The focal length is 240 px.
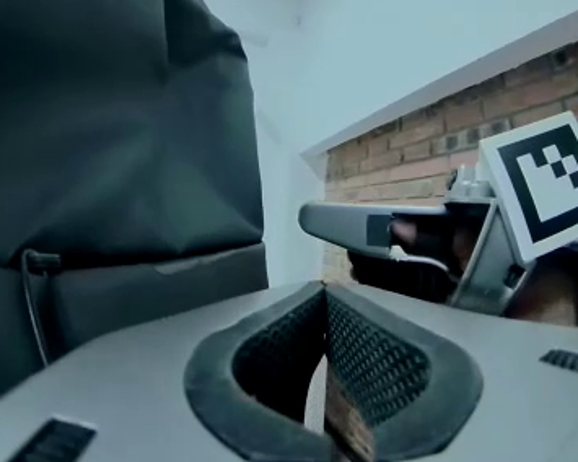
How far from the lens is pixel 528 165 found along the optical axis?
8.5 cm

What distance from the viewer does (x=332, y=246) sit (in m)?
1.183

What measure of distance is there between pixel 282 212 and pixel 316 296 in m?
1.190

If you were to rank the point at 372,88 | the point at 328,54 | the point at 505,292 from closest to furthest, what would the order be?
1. the point at 505,292
2. the point at 372,88
3. the point at 328,54

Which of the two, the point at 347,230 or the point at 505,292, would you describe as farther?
the point at 347,230

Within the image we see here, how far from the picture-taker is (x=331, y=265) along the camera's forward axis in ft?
3.948

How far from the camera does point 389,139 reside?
784mm

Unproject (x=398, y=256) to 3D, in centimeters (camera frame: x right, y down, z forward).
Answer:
(6.4, 1.7, 14.1)

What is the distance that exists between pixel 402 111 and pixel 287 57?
1041mm

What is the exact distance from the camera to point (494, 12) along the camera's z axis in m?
0.265

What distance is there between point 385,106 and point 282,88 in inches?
34.87

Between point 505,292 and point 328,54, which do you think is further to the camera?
point 328,54

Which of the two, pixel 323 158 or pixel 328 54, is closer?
pixel 328 54

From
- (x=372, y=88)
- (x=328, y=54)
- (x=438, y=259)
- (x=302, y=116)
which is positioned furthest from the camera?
(x=302, y=116)

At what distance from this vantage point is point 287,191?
4.217 ft

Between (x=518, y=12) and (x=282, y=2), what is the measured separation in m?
1.622

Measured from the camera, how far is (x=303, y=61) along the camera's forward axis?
1163mm

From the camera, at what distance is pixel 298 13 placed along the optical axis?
125.5 cm

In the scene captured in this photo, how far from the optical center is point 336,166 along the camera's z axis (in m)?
1.146

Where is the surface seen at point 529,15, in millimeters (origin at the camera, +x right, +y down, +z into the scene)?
(439, -366, 205)

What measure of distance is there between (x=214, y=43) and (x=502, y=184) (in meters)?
0.267

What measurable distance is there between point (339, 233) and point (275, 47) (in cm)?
158.0

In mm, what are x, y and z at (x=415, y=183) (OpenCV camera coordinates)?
(396, -138, 699)
